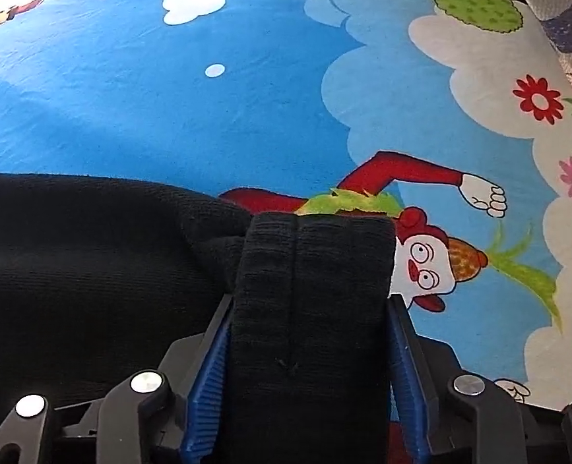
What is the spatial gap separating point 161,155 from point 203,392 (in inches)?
5.96

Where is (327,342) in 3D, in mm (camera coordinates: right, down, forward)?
(11, 30, 107)

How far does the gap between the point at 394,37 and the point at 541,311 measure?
19.4cm

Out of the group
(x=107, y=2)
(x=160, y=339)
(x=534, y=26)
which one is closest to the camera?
(x=160, y=339)

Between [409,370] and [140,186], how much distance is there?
121 mm

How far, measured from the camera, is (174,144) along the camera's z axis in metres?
0.207

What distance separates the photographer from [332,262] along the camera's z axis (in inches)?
4.77

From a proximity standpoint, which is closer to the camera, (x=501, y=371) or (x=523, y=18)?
(x=501, y=371)

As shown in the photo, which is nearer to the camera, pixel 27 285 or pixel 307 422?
pixel 307 422

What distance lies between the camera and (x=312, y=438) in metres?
0.096

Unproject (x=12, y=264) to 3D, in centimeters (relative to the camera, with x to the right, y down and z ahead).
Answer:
(-11.6, 1.5, 14.4)

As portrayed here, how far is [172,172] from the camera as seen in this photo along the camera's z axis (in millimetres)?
197

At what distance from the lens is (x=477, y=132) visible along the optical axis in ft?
0.648

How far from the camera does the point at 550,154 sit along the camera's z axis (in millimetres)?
187

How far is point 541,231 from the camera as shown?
16.7 cm

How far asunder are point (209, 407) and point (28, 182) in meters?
0.142

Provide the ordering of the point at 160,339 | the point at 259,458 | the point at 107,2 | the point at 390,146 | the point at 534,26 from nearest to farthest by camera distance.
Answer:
the point at 259,458 → the point at 160,339 → the point at 390,146 → the point at 534,26 → the point at 107,2

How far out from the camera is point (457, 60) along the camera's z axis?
0.227 meters

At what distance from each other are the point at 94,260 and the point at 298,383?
0.091 metres

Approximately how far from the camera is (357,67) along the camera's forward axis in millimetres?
227

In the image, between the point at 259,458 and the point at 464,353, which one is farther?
the point at 464,353

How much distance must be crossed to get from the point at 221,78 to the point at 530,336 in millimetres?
215

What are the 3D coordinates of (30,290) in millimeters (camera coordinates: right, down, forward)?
(-102, 25, 138)
